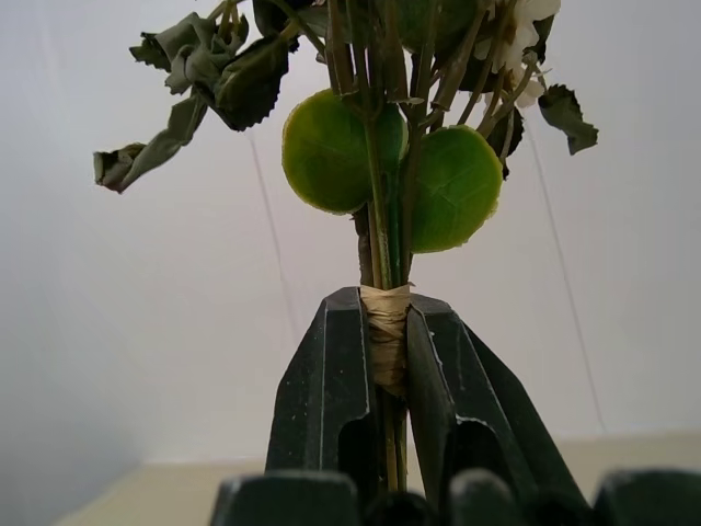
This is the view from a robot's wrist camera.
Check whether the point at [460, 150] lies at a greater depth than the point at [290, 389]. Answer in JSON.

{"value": true}

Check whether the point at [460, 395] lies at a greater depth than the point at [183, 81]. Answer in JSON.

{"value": false}

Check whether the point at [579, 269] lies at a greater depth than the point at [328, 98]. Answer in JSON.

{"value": true}

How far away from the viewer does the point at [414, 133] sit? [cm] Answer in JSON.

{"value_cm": 9.2}

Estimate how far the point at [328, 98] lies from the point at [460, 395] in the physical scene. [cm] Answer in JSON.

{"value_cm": 6.5}

